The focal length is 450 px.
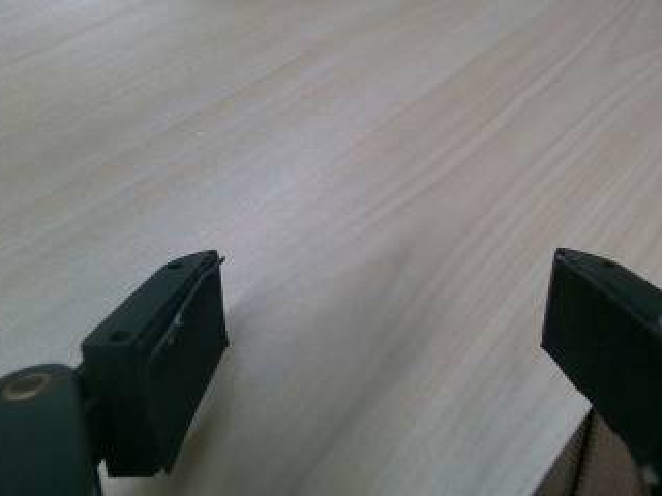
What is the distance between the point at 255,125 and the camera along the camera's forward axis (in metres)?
0.143

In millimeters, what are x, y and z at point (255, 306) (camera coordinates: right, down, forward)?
(-20, 16, 122)

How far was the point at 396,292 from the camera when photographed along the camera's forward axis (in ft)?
0.432

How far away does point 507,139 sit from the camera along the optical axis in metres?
0.161

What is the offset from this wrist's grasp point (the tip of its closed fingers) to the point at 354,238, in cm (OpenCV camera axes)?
(-0.5, -1.0, 2.2)

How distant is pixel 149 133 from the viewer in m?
0.135

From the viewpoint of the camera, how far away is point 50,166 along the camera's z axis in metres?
0.125

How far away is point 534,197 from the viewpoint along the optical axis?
154mm

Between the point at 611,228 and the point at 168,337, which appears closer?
the point at 168,337

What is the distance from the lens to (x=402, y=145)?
0.151m

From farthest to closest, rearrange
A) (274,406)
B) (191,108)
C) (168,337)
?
(191,108)
(274,406)
(168,337)

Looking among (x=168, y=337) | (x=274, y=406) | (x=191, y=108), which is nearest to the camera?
(x=168, y=337)

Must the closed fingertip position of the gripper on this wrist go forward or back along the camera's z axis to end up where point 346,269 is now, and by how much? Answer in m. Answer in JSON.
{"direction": "forward", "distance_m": 0.018}

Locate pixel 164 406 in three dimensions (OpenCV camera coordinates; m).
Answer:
(-0.026, 0.025, 0.070)

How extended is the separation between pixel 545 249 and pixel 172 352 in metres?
0.123

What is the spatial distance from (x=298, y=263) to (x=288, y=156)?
1.40 inches

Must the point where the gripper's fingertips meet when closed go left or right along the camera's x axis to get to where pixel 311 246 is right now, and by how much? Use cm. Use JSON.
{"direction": "left", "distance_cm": 1.8}

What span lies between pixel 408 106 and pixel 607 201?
0.080m

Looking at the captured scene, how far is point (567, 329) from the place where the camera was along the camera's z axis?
87mm

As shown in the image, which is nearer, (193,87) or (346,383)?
(346,383)

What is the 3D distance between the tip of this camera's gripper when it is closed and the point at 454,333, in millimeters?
34

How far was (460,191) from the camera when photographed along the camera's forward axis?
0.149 metres

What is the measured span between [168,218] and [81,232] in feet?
0.073

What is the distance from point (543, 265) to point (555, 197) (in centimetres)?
2.8

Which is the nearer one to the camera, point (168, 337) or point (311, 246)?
point (168, 337)

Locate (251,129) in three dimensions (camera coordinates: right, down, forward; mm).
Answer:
(-25, -37, 142)

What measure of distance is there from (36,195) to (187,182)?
0.039 m
